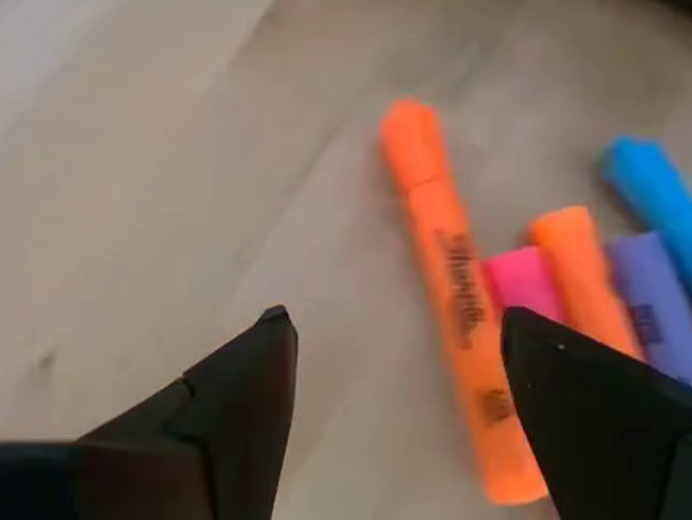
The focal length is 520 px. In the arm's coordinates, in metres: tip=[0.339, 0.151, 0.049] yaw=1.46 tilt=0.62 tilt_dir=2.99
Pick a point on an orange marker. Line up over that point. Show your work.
Orange marker: pixel (448, 277)
Going straight down, the gripper lands at: (376, 344)
Offset right in the image ≈ 0.019 m
Offset up in the image ≈ 0.017 m
Image right, in the arm's axes = (cos(yaw), sin(yaw)) = (cos(1.46), sin(1.46)) = (0.111, 0.994)
Image up, in the arm's axes = (-sin(yaw), cos(yaw)) = (-0.994, 0.111)
Move = offset right · image right + offset up · image up = 0.019 · (0.111, 0.994) + 0.017 · (-0.994, 0.111) = (-0.015, 0.021) m
New position = tip + move = (0.339, 0.151) + (-0.015, 0.021) = (0.324, 0.172) m
Length of the move = √((-0.015)² + 0.021²) = 0.026 m
Lined up before the move (within 0.02 m)? 0.026 ≥ 0.02, so no
